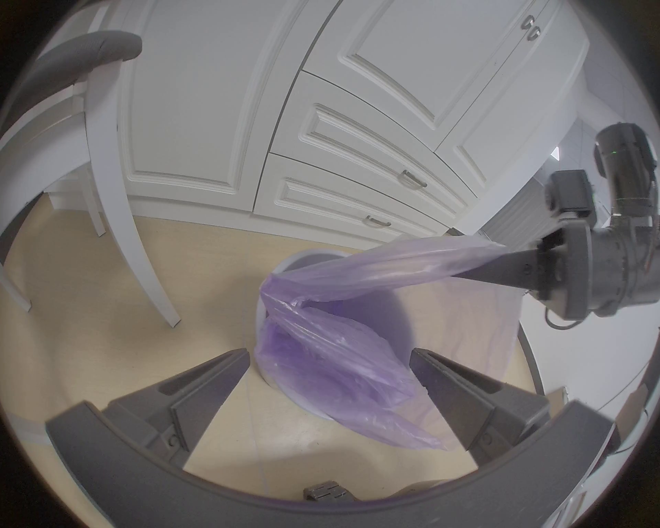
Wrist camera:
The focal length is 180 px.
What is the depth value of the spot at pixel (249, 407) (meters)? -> Somewhere near 0.269 meters.
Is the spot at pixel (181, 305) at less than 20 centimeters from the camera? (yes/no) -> no
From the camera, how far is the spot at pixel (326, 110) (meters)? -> Close to 0.293 meters.
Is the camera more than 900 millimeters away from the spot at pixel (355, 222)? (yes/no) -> no
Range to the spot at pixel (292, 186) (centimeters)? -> Somewhere near 43.2 centimeters.
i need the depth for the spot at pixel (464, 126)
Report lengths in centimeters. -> Depth: 34.0 centimeters.
